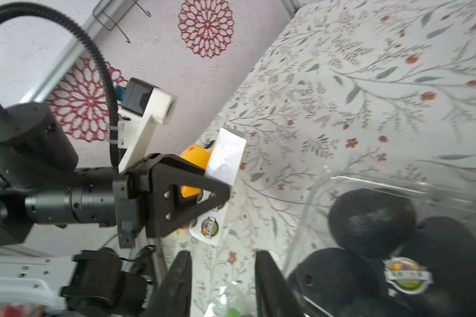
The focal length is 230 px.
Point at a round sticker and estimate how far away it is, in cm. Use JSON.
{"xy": [407, 276], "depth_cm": 15.6}
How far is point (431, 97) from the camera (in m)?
0.29
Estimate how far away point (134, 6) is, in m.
0.57
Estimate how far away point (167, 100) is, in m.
0.21
